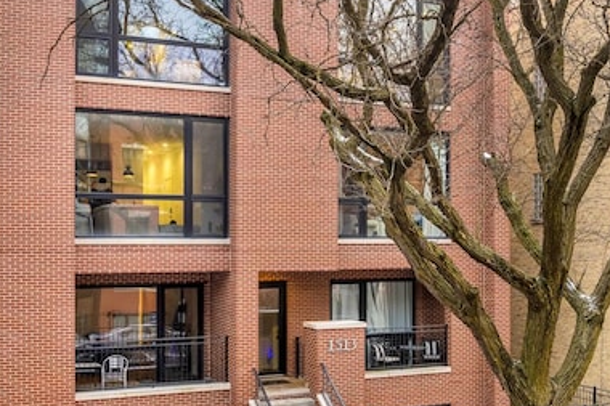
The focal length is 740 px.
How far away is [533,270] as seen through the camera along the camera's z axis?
18.9 meters

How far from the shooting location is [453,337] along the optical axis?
1612 cm

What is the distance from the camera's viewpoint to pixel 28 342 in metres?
12.3

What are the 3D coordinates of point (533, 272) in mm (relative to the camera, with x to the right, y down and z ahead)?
(5600, 1686, 18955)

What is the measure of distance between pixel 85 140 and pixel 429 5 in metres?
8.15

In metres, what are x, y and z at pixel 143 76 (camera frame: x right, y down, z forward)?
(-2.98, -2.34, 13.49)

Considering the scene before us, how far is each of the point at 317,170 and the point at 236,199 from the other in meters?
1.83

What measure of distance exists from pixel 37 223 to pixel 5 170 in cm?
104

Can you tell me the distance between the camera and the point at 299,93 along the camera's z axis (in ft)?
49.2

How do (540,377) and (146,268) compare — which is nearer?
(540,377)

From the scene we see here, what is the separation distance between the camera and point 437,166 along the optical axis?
8116mm

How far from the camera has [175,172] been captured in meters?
13.9

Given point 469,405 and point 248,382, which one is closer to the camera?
point 248,382

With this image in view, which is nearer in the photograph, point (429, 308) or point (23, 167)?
point (23, 167)

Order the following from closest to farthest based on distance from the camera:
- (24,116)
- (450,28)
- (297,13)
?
(450,28) < (24,116) < (297,13)

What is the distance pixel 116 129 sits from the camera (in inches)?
529

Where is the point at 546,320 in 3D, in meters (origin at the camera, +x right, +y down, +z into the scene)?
(2.48, 1.20, 7.96)

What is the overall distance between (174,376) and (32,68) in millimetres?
6241

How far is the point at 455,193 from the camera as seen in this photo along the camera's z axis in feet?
53.5

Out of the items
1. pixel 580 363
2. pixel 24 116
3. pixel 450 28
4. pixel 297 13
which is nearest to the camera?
pixel 450 28

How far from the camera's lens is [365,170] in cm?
813

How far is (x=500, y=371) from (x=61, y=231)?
7786 millimetres

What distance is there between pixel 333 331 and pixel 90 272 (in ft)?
15.3
